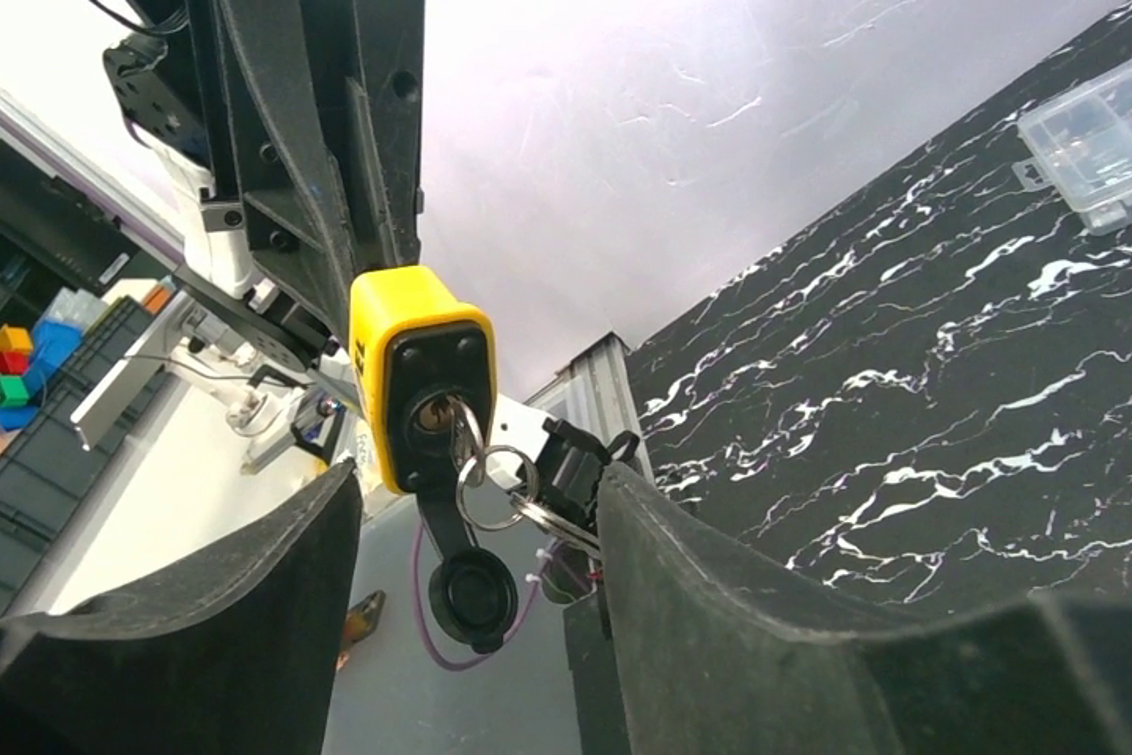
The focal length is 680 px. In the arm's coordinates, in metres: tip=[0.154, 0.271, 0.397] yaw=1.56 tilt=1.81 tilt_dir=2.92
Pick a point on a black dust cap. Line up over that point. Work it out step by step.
Black dust cap: at (472, 595)
Where the gripper would land: below the picture
Gap right in the picture ≈ -0.022 m
Gap up in the picture ≈ -0.004 m
Picture right, in the arm's axes = (cos(yaw), sin(yaw)) = (cos(1.56), sin(1.56)) = (0.011, 1.000)
Picture up, in the arm's axes = (-sin(yaw), cos(yaw)) = (-1.000, 0.011)
Move = gap right * picture right + gap up * picture up = -0.022 * (0.011, 1.000) + (-0.004) * (-1.000, 0.011) = (0.004, -0.022) m
Target = tip + move = (0.154, 0.271) + (0.004, -0.022) = (0.158, 0.249) m
Length of the move = sqrt(0.004^2 + (-0.022)^2) = 0.022 m
Lined up to begin with (within 0.02 m)? 0.022 >= 0.02, so no
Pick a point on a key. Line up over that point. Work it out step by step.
Key: at (461, 427)
Where the gripper would land: below the picture
Gap right in the picture ≈ 0.002 m
Gap up in the picture ≈ 0.014 m
Picture right, in the arm's axes = (cos(yaw), sin(yaw)) = (cos(1.56), sin(1.56)) = (0.011, 1.000)
Picture up, in the arm's axes = (-sin(yaw), cos(yaw)) = (-1.000, 0.011)
Move = gap right * picture right + gap up * picture up = 0.002 * (0.011, 1.000) + 0.014 * (-1.000, 0.011) = (-0.014, 0.002) m
Target = tip + move = (0.154, 0.271) + (-0.014, 0.002) = (0.140, 0.273) m
Length of the move = sqrt((-0.014)^2 + 0.002^2) = 0.014 m
Lined up to begin with (within 0.02 m)? 0.014 < 0.02, so yes
